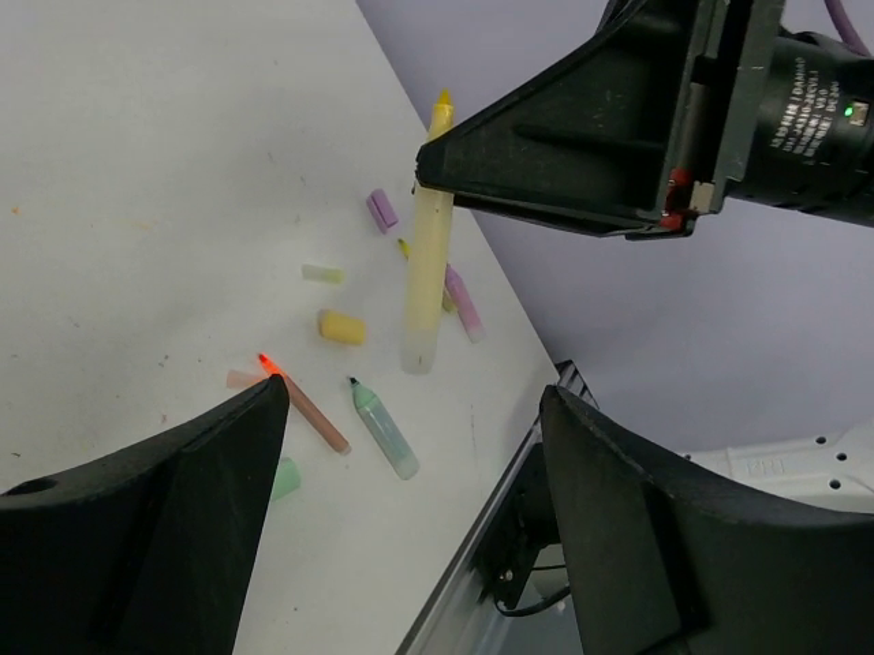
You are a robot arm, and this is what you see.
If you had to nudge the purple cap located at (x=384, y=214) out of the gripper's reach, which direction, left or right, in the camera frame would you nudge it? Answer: left
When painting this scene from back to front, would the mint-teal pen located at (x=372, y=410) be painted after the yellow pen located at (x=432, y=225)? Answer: no
